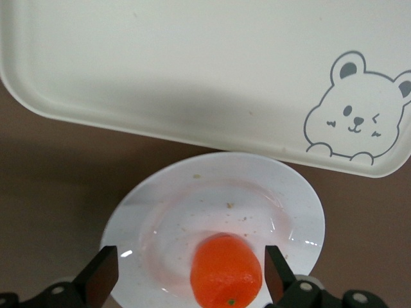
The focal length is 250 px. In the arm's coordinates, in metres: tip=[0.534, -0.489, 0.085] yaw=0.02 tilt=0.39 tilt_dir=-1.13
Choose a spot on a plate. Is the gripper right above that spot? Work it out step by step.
Plate: at (282, 192)
Spot straight below the gripper: (183, 191)
Offset right in the image ≈ 0.093 m
Offset up in the image ≈ -0.008 m
Image right, in the arm's axes = (cos(yaw), sin(yaw)) = (cos(0.02), sin(0.02)) = (1.000, 0.020)
Image up, in the arm's axes = (-sin(yaw), cos(yaw)) = (-0.020, 1.000)
Move = offset right × image right + offset up × image up = 0.093 × (1.000, 0.020) + (-0.008) × (-0.020, 1.000) = (0.093, -0.006) m
Target = tip + move = (0.534, -0.489) + (0.093, -0.006) = (0.627, -0.495) m
Length of the move = √(0.093² + (-0.006)²) = 0.093 m
Lined up (within 0.02 m)? 0.093 ≥ 0.02, so no
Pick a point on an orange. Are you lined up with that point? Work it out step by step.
Orange: at (225, 269)
Spot straight below the gripper: (183, 191)
Offset right in the image ≈ 0.030 m
Offset up in the image ≈ -0.060 m
Image right, in the arm's axes = (cos(yaw), sin(yaw)) = (cos(0.02), sin(0.02)) = (1.000, 0.020)
Image up, in the arm's axes = (-sin(yaw), cos(yaw)) = (-0.020, 1.000)
Move = offset right × image right + offset up × image up = 0.030 × (1.000, 0.020) + (-0.060) × (-0.020, 1.000) = (0.031, -0.059) m
Target = tip + move = (0.534, -0.489) + (0.031, -0.059) = (0.565, -0.548) m
Length of the move = √(0.031² + (-0.059)²) = 0.067 m
Lined up (within 0.02 m)? 0.067 ≥ 0.02, so no
